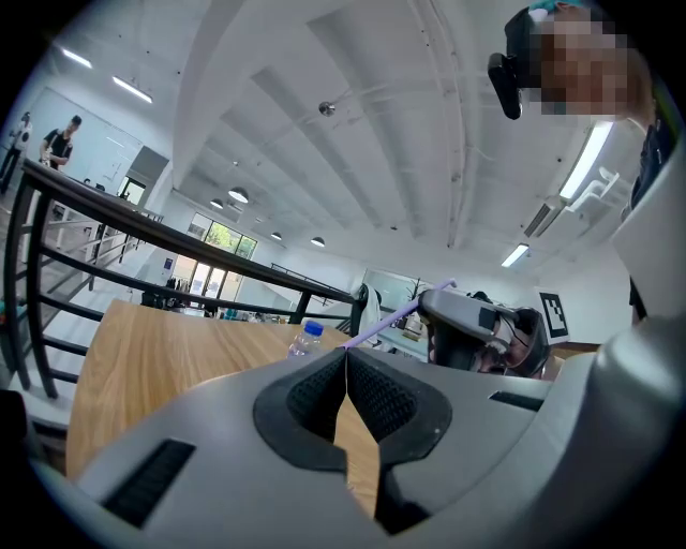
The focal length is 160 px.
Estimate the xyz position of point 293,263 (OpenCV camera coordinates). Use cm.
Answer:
(-219.3, -36.4, 682.3)

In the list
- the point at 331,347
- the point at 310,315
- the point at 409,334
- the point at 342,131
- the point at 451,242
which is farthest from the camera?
the point at 451,242

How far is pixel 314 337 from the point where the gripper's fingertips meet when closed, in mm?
242

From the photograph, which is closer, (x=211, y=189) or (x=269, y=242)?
(x=211, y=189)

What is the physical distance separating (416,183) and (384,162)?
861 mm

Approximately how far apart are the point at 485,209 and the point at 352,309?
3748 millimetres

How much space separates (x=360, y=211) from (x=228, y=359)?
535.3 cm

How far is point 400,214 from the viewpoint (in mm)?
4619

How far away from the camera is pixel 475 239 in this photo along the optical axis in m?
3.839

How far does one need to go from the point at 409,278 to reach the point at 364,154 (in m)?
3.690

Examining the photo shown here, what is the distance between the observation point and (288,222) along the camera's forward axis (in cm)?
684.0

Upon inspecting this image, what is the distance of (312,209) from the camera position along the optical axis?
222.18 inches

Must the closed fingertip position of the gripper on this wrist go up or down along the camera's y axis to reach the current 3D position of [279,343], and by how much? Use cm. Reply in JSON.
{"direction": "down", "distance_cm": 23.8}

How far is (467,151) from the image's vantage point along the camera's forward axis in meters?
1.716

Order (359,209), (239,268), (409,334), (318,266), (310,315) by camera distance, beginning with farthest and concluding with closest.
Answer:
(318,266), (359,209), (409,334), (310,315), (239,268)

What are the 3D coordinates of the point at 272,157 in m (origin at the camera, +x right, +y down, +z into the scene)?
(-1.812, -2.929, 3.435)

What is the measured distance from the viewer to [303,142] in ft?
9.723

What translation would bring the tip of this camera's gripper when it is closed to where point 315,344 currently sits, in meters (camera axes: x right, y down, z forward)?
(-0.068, 0.102, 0.214)

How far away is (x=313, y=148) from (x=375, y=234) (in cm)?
354.3

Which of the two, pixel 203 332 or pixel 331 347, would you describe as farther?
pixel 331 347

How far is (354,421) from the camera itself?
1.023 feet

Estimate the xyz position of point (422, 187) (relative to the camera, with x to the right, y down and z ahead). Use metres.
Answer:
(1.765, -1.892, 3.172)

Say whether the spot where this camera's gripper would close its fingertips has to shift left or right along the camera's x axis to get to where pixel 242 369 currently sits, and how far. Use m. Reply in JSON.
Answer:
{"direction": "left", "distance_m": 0.277}

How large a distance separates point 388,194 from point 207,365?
4.593 metres

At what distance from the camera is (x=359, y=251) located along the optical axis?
586.6cm

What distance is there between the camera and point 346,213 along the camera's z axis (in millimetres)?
5529

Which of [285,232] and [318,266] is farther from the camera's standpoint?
[285,232]
